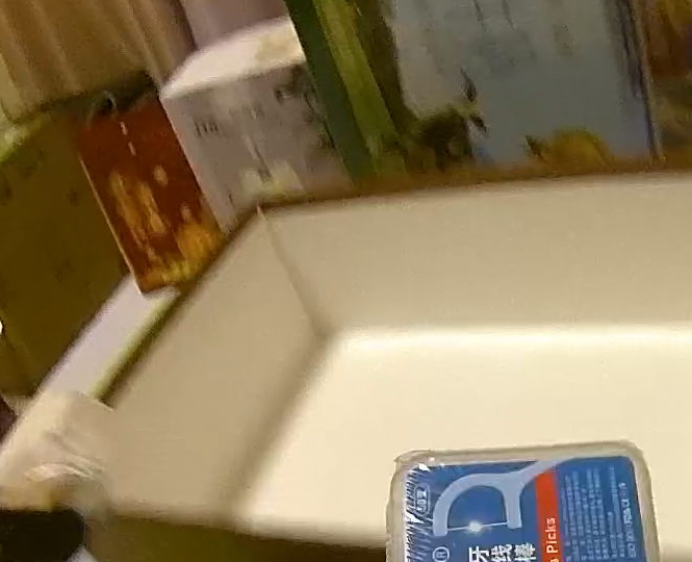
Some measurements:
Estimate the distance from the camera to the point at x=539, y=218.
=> 428 mm
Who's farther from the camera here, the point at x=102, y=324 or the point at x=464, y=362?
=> the point at x=102, y=324
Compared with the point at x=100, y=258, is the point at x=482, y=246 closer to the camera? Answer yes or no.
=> yes
